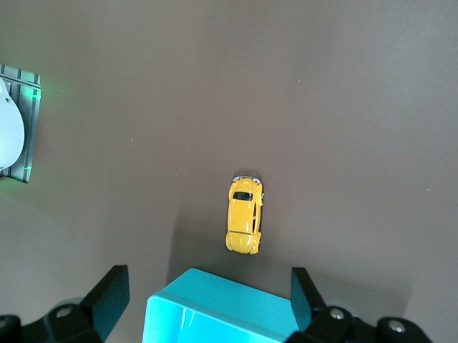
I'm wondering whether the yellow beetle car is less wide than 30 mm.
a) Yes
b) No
b
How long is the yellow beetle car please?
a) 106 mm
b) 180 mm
a
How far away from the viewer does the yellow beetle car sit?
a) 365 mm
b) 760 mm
a
